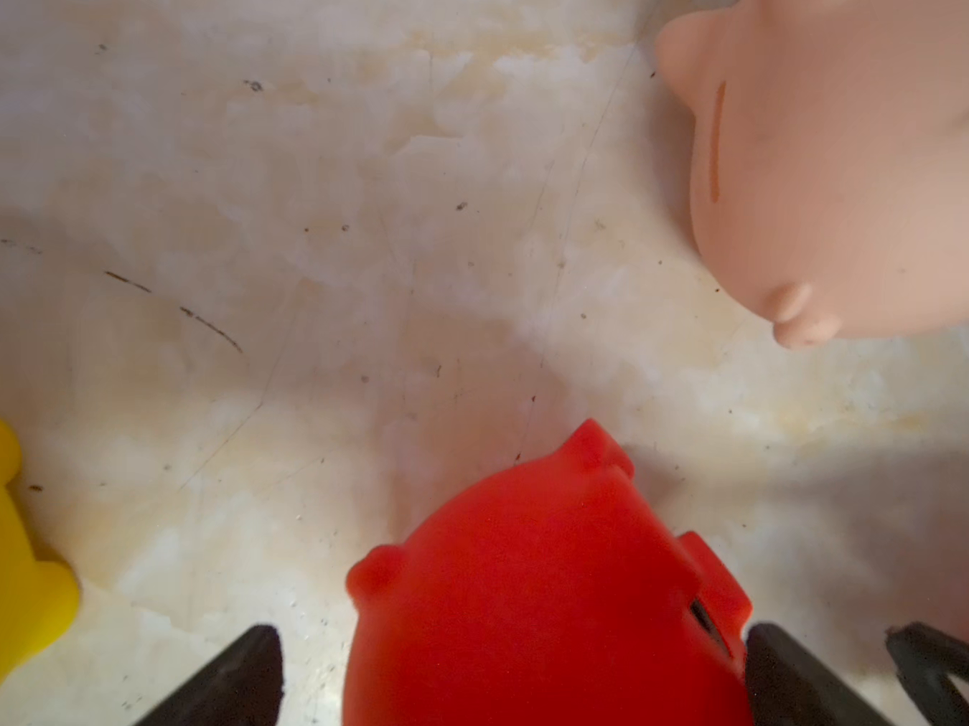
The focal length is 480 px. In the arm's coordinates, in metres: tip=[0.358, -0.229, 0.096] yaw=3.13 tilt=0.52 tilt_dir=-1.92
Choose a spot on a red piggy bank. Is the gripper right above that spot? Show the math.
Red piggy bank: at (567, 673)
Where the gripper would land: (509, 651)
Gap right in the picture ~ 0.006 m
Gap up in the picture ~ 0.004 m
Picture right, in the arm's axes = (cos(yaw), sin(yaw)) = (cos(3.13), sin(3.13)) = (-1.000, 0.012)
Picture up, in the arm's axes = (-sin(yaw), cos(yaw)) = (-0.012, -1.000)
Move = gap right * picture right + gap up * picture up = 0.006 * (-1.000, 0.012) + 0.004 * (-0.012, -1.000) = (-0.006, -0.004) m
Goal = tip + move = (0.358, -0.229) + (-0.006, -0.004) = (0.352, -0.233) m
Length of the move = sqrt((-0.006)**2 + (-0.004)**2) = 0.007 m
Lined up (within 0.02 m)? 0.007 < 0.02, so yes
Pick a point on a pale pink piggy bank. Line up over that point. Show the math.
Pale pink piggy bank: at (921, 97)
Where the gripper would land: (509, 651)
Gap right in the picture ~ 0.089 m
Gap up in the picture ~ 0.107 m
Picture right, in the arm's axes = (cos(yaw), sin(yaw)) = (cos(3.13), sin(3.13)) = (-1.000, 0.012)
Picture up, in the arm's axes = (-sin(yaw), cos(yaw)) = (-0.012, -1.000)
Move = gap right * picture right + gap up * picture up = 0.089 * (-1.000, 0.012) + 0.107 * (-0.012, -1.000) = (-0.090, -0.106) m
Goal = tip + move = (0.358, -0.229) + (-0.090, -0.106) = (0.268, -0.335) m
Length of the move = sqrt((-0.090)**2 + (-0.106)**2) = 0.139 m
Lined up to begin with (within 0.02 m)? 0.139 >= 0.02, so no
